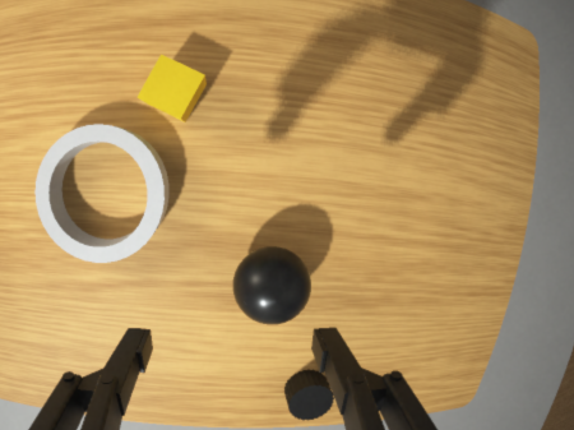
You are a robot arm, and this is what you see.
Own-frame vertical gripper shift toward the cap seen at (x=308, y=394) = down
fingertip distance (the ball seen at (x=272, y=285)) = 8cm
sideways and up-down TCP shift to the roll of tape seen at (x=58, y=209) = left by 13cm and up by 4cm
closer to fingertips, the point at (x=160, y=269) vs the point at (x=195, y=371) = the point at (x=160, y=269)
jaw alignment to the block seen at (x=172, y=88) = left by 4cm and up by 12cm
